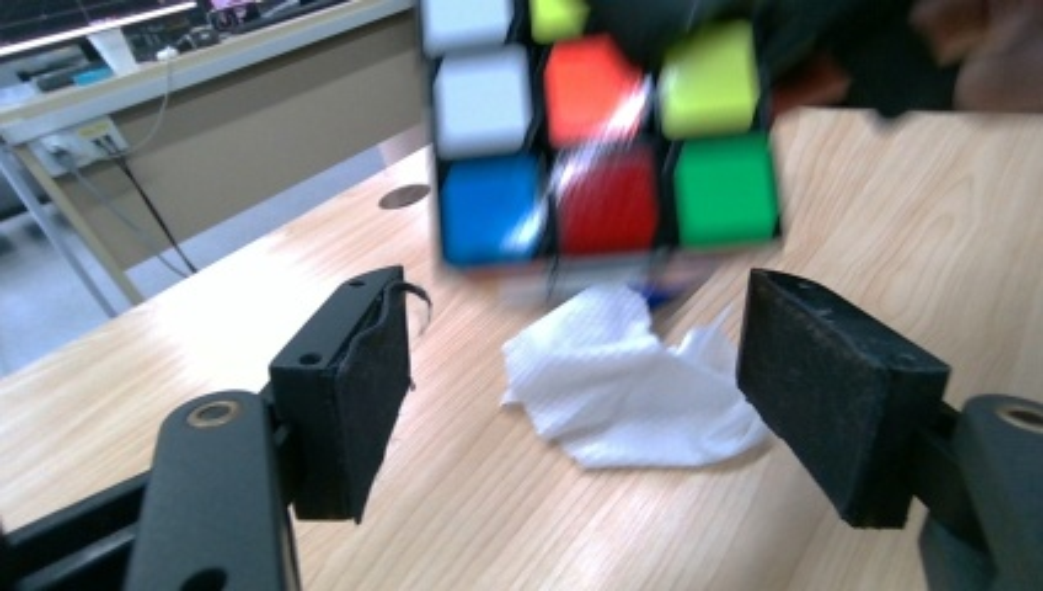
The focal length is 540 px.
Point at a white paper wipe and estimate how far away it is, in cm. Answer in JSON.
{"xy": [635, 400], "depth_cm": 22.7}
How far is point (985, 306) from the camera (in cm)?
24.1
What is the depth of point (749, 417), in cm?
21.5
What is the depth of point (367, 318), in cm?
8.8
